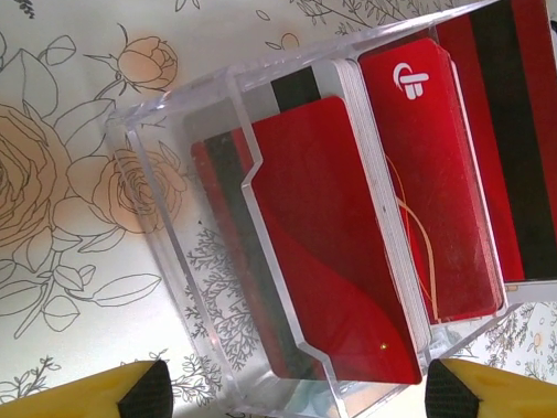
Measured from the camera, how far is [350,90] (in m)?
0.11

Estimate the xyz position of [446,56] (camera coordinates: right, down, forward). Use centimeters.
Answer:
(4.6, -4.2, 11.9)

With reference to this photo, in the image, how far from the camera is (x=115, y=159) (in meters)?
0.13

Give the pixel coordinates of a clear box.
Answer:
(160,150)

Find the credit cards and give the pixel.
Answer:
[309, 244]

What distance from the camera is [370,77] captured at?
0.12 metres

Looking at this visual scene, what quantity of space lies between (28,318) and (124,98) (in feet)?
0.22

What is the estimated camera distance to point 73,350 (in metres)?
0.12

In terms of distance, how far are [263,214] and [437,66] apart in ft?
0.21

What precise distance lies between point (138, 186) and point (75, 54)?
1.62 inches

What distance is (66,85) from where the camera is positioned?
0.12m

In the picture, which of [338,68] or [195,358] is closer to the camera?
[338,68]

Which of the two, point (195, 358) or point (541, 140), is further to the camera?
point (195, 358)

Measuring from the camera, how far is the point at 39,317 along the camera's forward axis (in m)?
0.12

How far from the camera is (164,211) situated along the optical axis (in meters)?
0.14

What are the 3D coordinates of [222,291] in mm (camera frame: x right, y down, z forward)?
(-19, 29, 148)

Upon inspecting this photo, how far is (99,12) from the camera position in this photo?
5.08 inches

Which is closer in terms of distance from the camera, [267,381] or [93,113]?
[93,113]
